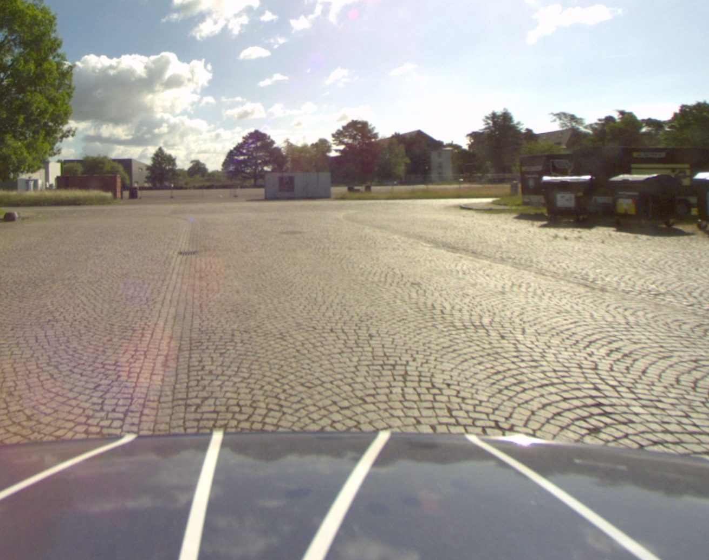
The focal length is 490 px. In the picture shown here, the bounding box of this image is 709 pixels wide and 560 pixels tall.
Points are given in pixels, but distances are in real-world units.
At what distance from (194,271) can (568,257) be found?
26.0 feet

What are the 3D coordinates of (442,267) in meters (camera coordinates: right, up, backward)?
(1.53, 0.31, -10.62)

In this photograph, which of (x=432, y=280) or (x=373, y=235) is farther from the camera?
(x=373, y=235)

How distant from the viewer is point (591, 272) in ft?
34.7

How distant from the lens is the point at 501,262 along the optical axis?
11585 millimetres

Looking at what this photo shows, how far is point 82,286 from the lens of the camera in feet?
24.3

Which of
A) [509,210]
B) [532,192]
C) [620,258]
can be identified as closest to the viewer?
[620,258]

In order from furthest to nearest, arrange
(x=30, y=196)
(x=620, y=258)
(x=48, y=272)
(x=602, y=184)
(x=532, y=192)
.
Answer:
1. (x=30, y=196)
2. (x=532, y=192)
3. (x=602, y=184)
4. (x=620, y=258)
5. (x=48, y=272)

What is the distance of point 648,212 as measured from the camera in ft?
51.3

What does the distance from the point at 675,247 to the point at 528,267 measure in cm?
466

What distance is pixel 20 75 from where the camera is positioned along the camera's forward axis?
721 inches

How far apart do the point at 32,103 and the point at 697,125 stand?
287ft

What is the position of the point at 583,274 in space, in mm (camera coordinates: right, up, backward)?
(3770, 223, -10273)

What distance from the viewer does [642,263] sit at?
11.4 meters

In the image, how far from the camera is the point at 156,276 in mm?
8554

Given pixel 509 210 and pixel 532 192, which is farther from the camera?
pixel 509 210

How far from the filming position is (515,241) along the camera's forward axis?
1478cm

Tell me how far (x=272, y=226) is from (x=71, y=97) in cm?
1644

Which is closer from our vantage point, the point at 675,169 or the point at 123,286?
the point at 123,286

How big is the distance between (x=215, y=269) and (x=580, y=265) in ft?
23.3

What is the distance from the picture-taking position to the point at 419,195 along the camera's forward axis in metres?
46.5

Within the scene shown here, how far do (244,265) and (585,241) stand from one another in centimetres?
932

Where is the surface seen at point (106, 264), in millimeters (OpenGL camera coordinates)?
(-5078, 210, -9324)
